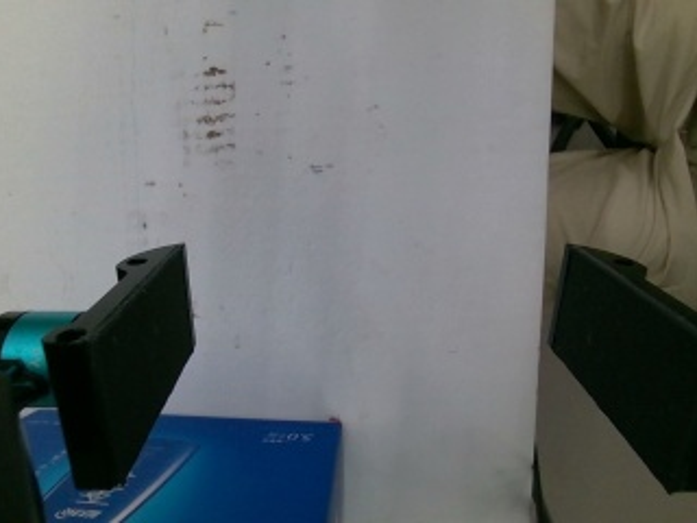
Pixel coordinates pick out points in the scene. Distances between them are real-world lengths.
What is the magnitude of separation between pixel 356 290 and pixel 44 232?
24.4cm

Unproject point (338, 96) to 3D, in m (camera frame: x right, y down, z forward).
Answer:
(-0.007, -0.116, 0.334)

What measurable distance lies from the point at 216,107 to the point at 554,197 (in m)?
0.308

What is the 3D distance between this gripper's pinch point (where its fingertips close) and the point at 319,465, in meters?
0.227

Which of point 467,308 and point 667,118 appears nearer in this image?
point 467,308

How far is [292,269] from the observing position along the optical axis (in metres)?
0.345

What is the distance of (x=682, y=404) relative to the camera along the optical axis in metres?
0.073

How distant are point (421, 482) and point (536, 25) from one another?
33.3cm

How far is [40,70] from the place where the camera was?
0.346 m

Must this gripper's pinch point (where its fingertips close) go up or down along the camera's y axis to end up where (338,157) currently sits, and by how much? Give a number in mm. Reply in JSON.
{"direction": "up", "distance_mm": 81}

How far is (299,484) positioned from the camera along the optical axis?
28.6 centimetres

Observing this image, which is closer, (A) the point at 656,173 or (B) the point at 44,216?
(B) the point at 44,216

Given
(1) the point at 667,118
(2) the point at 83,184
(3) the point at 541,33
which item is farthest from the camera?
(1) the point at 667,118

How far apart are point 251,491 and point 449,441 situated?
0.486 ft

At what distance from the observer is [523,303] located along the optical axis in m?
0.337

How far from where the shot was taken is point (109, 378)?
0.072 meters

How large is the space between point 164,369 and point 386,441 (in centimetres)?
28.8

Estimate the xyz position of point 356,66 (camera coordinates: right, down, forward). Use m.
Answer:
(0.005, -0.137, 0.332)

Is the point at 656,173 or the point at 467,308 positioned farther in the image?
the point at 656,173

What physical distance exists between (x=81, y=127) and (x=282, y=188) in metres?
0.160

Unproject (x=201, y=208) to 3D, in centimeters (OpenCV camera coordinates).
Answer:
(-10.9, -3.9, 34.5)

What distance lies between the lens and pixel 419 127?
0.332 metres

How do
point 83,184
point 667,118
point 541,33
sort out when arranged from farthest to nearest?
point 667,118 → point 83,184 → point 541,33

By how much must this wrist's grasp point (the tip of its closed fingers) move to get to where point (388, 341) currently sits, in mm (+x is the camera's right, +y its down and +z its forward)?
(23, 50, 230)

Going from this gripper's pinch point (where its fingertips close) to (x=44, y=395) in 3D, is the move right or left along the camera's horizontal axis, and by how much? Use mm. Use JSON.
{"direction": "left", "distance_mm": 54}

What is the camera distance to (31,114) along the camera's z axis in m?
0.349

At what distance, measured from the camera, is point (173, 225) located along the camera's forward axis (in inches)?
13.68
